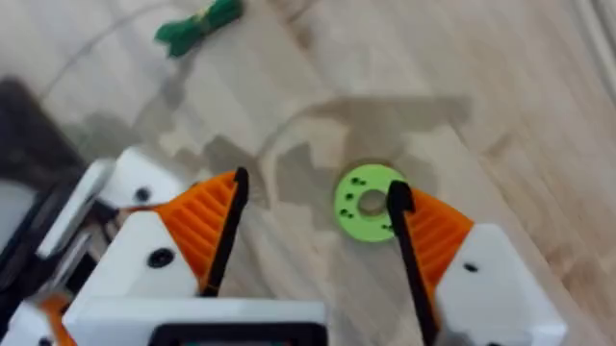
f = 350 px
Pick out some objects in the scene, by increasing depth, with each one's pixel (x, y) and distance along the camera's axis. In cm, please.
- green wire bundle: [180, 36]; 37.3 cm
- green plastic ring: [364, 227]; 39.7 cm

